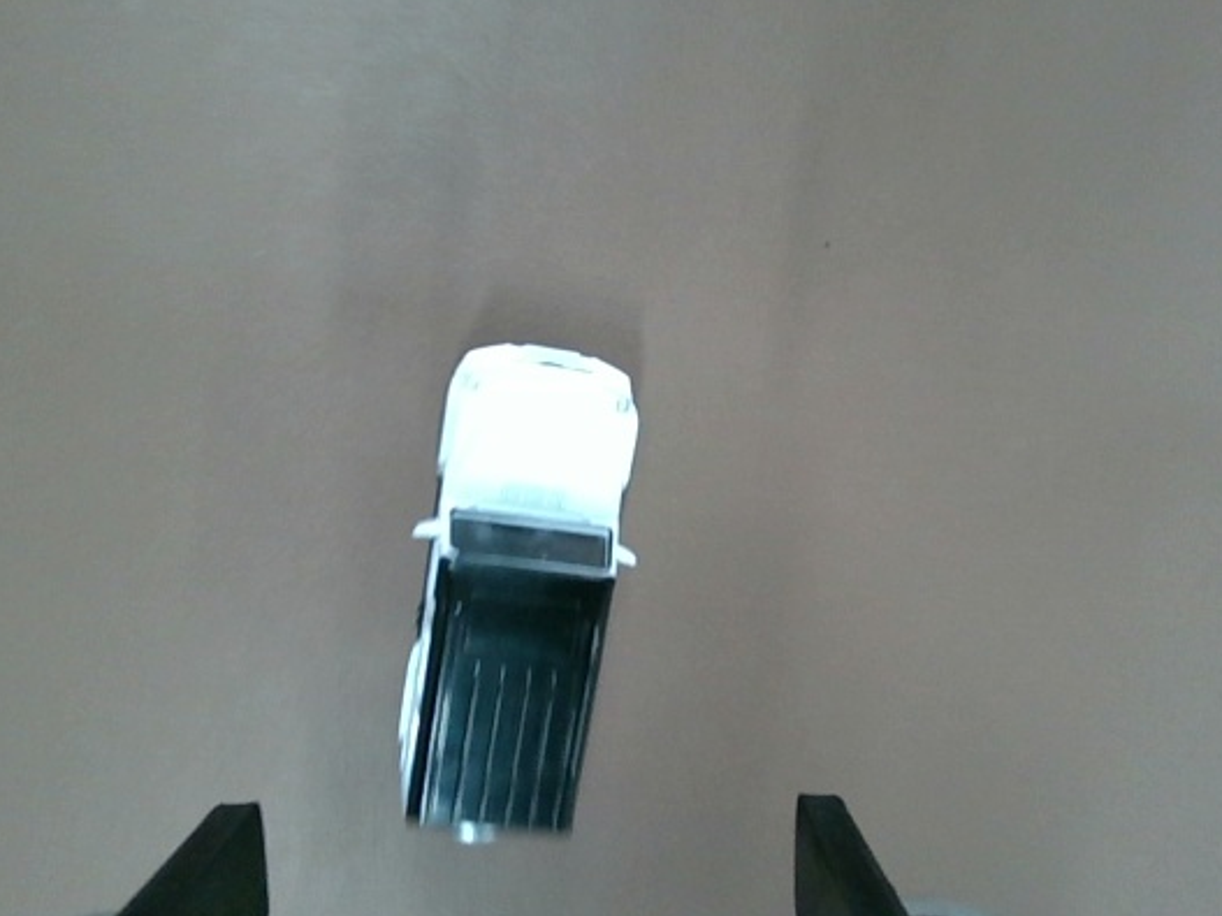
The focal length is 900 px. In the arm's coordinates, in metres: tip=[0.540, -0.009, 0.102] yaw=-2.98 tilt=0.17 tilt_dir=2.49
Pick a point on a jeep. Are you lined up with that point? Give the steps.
Jeep: pixel (515, 624)
Where the gripper would land: (521, 676)
Gap right in the image ≈ -0.001 m
Gap up in the image ≈ 0.014 m
Image right, in the arm's axes = (cos(yaw), sin(yaw)) = (cos(-2.98), sin(-2.98)) = (-0.987, -0.161)
Image up, in the arm's axes = (-sin(yaw), cos(yaw)) = (0.161, -0.987)
Move = gap right × image right + gap up × image up = -0.001 × (-0.987, -0.161) + 0.014 × (0.161, -0.987) = (0.003, -0.014) m
Goal = tip + move = (0.540, -0.009) + (0.003, -0.014) = (0.543, -0.023) m
Length of the move = √(0.003² + (-0.014)²) = 0.014 m
Lined up (within 0.02 m)? 0.014 < 0.02, so yes
